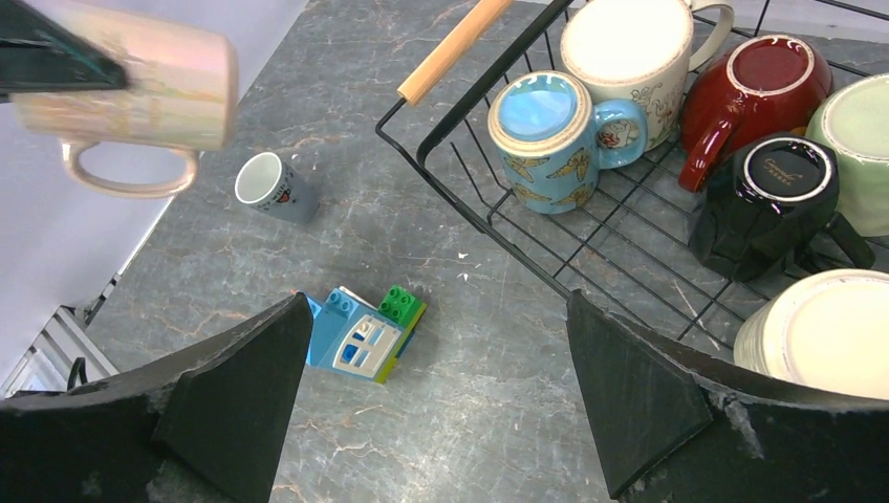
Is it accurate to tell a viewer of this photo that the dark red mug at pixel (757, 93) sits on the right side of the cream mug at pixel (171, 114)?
yes
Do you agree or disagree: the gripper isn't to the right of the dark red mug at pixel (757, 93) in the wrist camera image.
agree
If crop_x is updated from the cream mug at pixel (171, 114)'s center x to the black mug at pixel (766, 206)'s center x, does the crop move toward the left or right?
right
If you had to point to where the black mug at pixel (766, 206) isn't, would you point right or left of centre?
left
